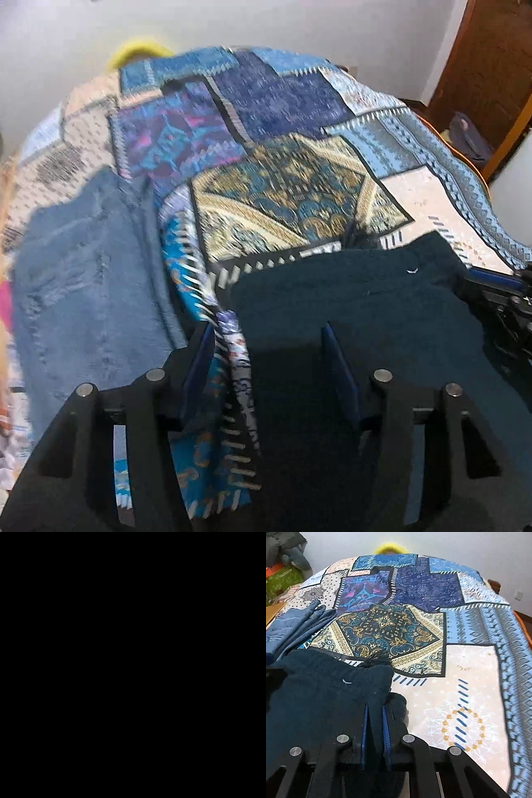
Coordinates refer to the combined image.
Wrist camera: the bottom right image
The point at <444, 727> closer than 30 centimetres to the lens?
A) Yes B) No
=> A
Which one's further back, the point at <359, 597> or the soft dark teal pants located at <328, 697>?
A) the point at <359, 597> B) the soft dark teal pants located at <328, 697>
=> A
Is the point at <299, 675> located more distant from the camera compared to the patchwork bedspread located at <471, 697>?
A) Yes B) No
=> B
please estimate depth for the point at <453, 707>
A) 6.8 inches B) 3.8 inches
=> A
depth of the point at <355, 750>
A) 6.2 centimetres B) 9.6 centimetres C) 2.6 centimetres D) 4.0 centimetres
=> A
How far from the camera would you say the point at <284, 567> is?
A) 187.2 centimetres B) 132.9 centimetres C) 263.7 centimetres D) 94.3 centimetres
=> D
